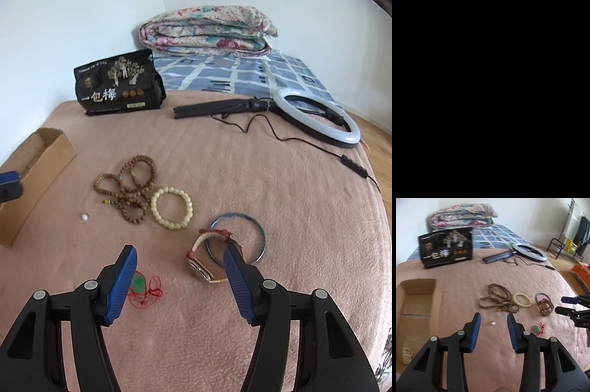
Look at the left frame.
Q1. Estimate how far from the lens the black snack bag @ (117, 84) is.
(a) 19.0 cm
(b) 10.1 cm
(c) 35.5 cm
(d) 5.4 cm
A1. c

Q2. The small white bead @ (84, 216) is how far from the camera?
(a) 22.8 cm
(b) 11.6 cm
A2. a

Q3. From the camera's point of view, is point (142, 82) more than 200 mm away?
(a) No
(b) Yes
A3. b

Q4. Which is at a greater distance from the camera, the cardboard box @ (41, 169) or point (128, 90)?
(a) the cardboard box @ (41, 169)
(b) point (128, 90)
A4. b

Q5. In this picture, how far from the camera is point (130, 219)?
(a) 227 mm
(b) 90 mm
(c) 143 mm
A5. a

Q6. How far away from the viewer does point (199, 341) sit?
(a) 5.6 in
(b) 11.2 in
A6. a

